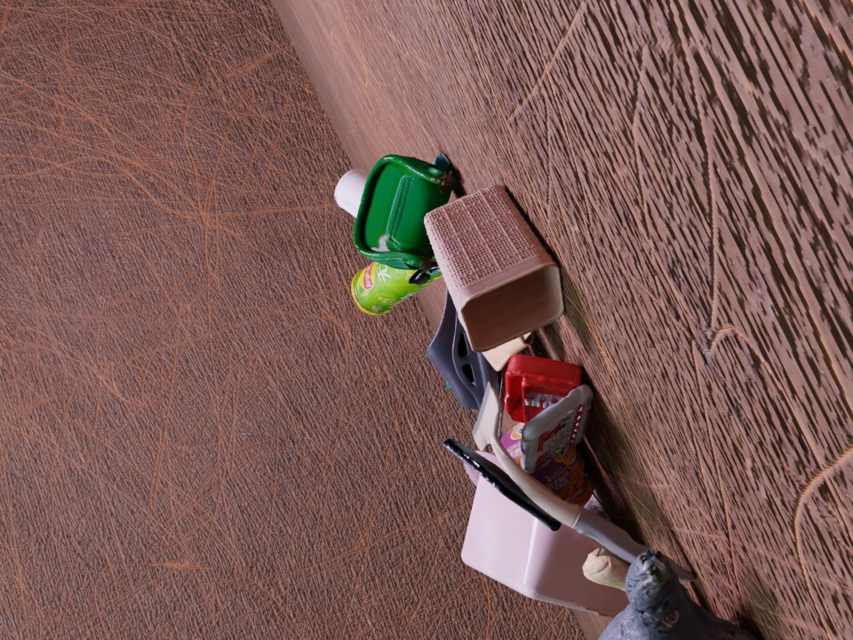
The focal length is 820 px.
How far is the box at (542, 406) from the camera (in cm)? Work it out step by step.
Edge pixels: (533, 355), (533, 474)
Physical span ≈ 12.3 cm
Span in pixels = 474 - 355 = 119 px
Depth = focal length · physical span / span in pixels = 820 · 12.3 / 119 = 84.8 cm
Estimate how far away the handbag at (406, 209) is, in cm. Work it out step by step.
Edge pixels: (439, 153), (406, 269)
Physical span ≈ 14.1 cm
Span in pixels = √((439 - 406)² + (269 - 153)²) = 121 px
Depth = focal length · physical span / span in pixels = 820 · 14.1 / 121 = 95.6 cm
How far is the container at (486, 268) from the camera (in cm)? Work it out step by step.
Edge pixels: (465, 195), (526, 333)
Physical span ≈ 13.4 cm
Span in pixels = √((526 - 465)² + (333 - 195)²) = 151 px
Depth = focal length · physical span / span in pixels = 820 · 13.4 / 151 = 72.8 cm
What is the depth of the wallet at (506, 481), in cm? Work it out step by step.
Edge pixels: (447, 438), (559, 529)
Physical span ≈ 14.4 cm
Span in pixels = √((559 - 447)² + (529 - 438)²) = 144 px
Depth = focal length · physical span / span in pixels = 820 · 14.4 / 144 = 82.0 cm
